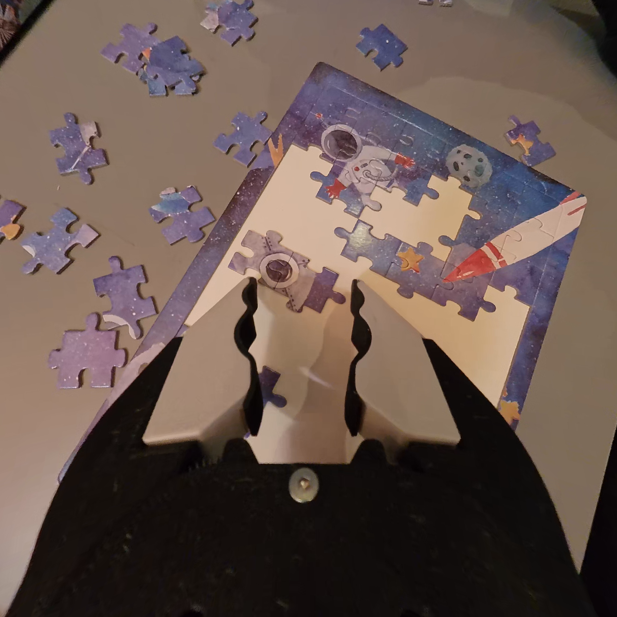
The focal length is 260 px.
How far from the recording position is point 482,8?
20.7cm

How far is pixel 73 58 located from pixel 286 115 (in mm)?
143

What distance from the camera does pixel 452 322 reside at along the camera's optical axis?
0.533 ft

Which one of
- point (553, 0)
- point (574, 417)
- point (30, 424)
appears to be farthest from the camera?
point (553, 0)

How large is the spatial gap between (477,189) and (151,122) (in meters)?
0.223

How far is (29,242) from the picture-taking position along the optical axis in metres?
0.147

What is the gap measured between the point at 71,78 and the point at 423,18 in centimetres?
25.6

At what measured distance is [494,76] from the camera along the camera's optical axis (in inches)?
7.74

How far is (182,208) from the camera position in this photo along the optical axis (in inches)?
6.26

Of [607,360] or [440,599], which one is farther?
[607,360]

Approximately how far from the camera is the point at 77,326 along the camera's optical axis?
144 mm

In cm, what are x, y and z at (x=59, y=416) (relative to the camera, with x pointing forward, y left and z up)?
(13.5, 13.0, -5.6)

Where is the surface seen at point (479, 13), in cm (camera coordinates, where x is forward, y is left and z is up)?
(20.6, -13.6, 23.4)

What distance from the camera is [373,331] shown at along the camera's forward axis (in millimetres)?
97

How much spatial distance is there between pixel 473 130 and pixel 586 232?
0.107 metres

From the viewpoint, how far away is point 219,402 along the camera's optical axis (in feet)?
0.230

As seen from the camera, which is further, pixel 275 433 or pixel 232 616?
pixel 275 433
